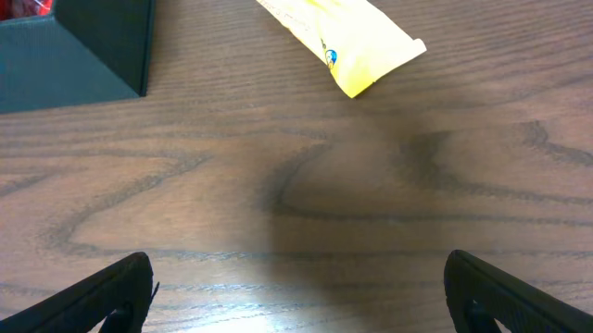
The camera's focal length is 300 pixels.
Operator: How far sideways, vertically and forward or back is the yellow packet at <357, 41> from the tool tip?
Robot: Right by 3.9 cm / up by 6.4 cm / forward by 13.0 cm.
